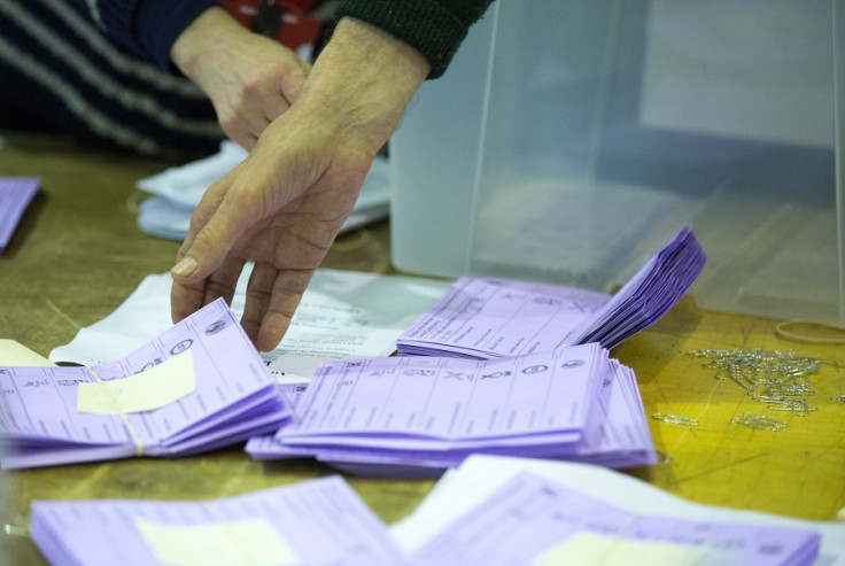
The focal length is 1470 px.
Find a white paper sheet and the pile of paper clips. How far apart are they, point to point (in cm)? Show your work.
White paper sheet: at (308, 339), depth ≈ 91.3 cm
Pile of paper clips: at (766, 381), depth ≈ 87.0 cm
Offset across the image ≈ 27.5 cm
Depth offset = 91.3 - 87.0 = 4.3 cm
Total distance = √(offset across the image² + depth offset²) = √(27.5² + 4.3²) = 27.8 cm
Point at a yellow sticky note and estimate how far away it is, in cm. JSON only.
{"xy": [140, 388], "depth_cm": 79.2}
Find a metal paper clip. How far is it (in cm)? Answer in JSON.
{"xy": [759, 421], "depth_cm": 81.4}
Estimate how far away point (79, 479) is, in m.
0.74
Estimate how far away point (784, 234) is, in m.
0.98
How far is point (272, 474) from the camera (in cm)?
74.6
